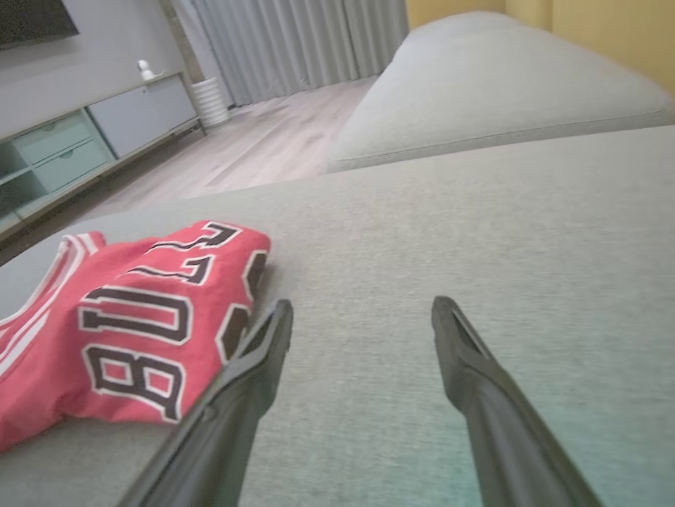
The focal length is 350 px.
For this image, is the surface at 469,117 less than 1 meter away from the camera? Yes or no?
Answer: yes
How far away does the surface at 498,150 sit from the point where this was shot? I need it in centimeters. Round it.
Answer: approximately 34 centimeters
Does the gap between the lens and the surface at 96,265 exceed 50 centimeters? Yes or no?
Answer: no
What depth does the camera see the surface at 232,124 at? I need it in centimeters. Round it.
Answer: approximately 307 centimeters
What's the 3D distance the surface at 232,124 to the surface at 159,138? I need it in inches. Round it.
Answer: approximately 28 inches
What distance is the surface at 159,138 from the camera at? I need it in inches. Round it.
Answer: approximately 99 inches
